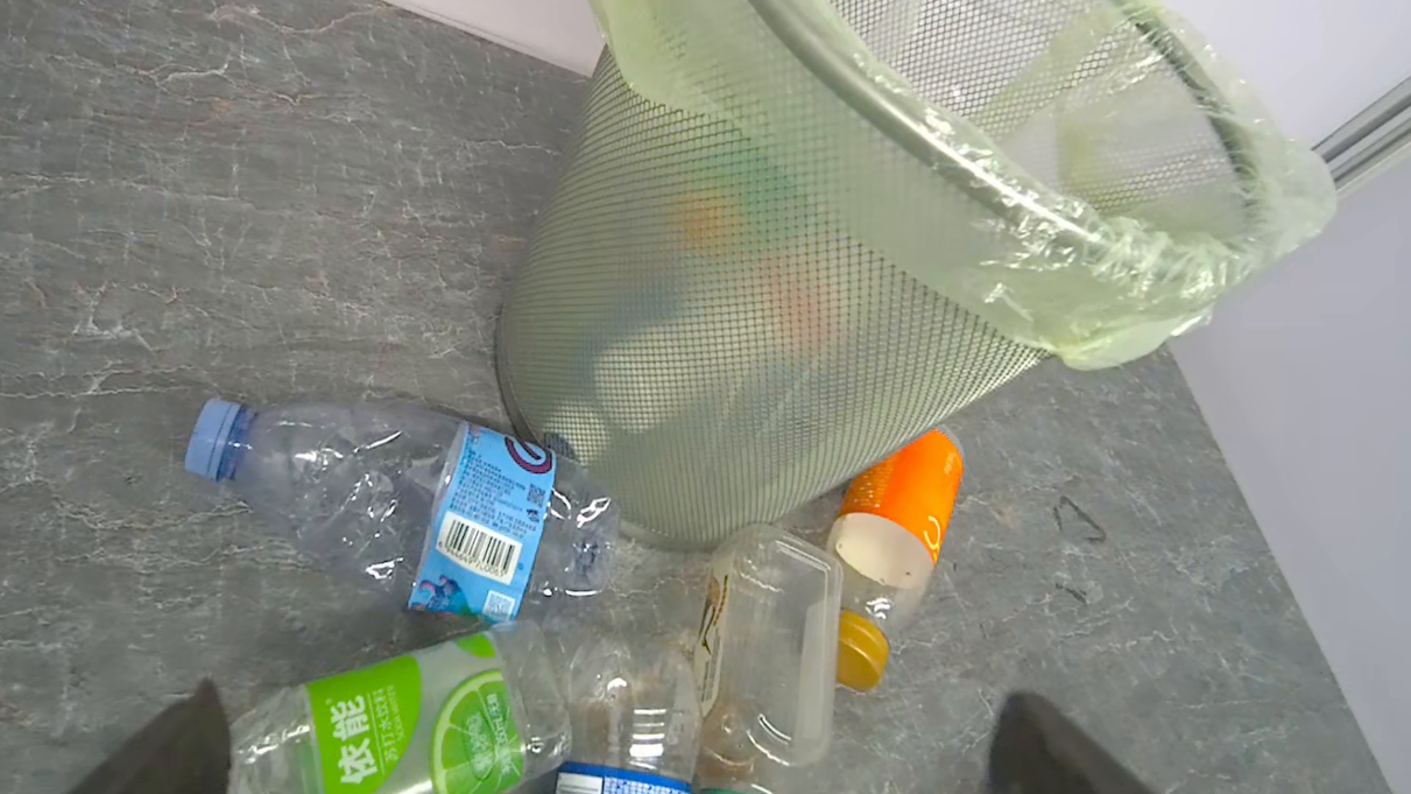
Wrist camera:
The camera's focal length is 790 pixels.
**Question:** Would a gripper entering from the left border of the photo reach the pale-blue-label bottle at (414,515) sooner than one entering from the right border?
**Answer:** yes

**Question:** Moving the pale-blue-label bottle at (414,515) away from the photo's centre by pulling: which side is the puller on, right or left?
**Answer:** left

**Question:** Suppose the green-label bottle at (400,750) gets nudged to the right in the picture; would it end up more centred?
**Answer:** yes

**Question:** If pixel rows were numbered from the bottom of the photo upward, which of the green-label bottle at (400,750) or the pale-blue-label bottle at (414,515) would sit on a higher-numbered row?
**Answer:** the pale-blue-label bottle

